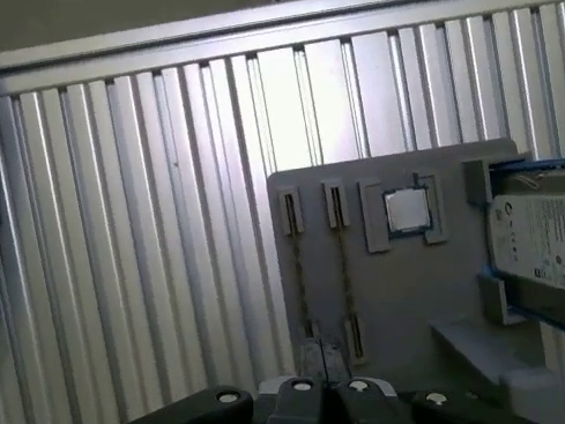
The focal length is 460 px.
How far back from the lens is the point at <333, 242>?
about 36.9 cm
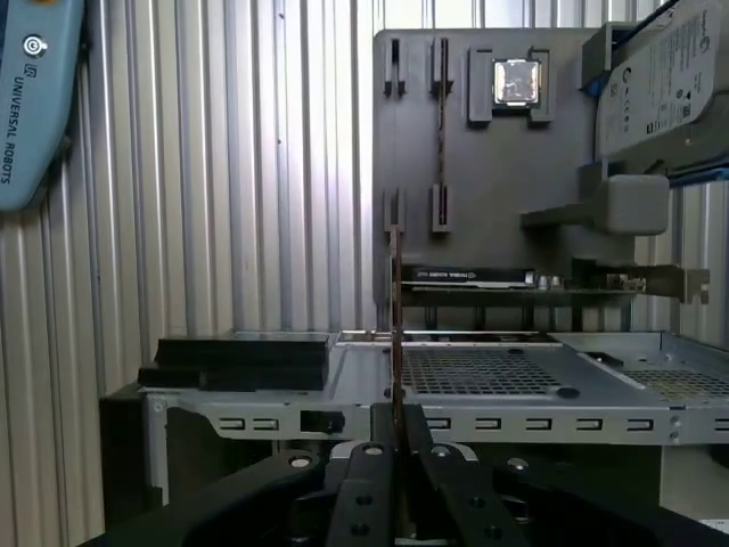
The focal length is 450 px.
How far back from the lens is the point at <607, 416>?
about 19.5 cm
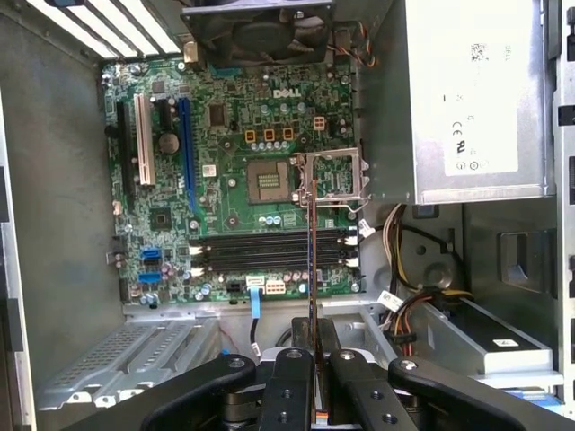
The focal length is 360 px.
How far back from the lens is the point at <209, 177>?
about 35.1 cm
